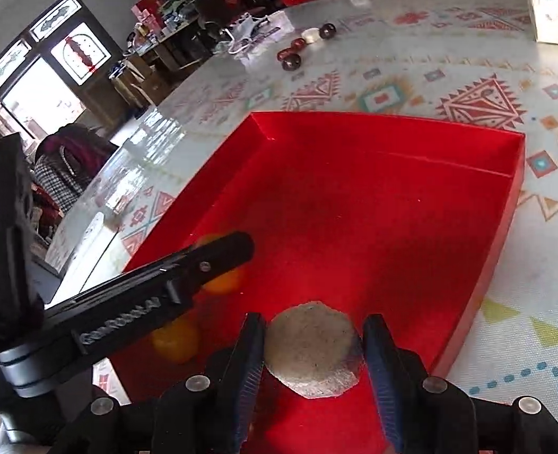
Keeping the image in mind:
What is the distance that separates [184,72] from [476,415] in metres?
4.374

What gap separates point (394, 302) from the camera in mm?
153

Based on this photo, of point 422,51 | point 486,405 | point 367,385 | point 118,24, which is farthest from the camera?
point 118,24

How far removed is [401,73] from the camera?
0.277 meters

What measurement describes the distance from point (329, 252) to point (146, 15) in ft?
14.583

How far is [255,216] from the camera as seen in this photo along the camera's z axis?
0.815ft

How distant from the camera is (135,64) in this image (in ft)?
11.841

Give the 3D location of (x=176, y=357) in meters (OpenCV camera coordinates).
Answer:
(-0.065, 0.080, 0.184)

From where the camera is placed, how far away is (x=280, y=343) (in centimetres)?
10.6

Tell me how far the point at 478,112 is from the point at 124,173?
525 mm

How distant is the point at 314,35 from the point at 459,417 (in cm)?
50.6

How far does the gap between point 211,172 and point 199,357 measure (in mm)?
157

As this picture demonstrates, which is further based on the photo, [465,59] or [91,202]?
[91,202]

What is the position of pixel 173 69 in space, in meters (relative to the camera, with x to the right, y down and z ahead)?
(-1.399, -2.029, 3.722)

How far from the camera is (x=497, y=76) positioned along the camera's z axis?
0.209m

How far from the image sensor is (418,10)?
0.363 metres

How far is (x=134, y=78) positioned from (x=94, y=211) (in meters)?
4.201

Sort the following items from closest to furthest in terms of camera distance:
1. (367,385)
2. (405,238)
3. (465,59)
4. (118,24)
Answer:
(367,385) → (405,238) → (465,59) → (118,24)

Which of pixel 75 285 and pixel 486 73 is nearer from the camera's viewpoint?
pixel 486 73

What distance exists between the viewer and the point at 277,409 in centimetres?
14.9

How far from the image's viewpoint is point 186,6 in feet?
9.326

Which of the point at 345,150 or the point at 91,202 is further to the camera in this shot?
the point at 91,202

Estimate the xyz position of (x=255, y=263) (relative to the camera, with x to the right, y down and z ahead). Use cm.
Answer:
(-1.6, 2.4, 22.0)
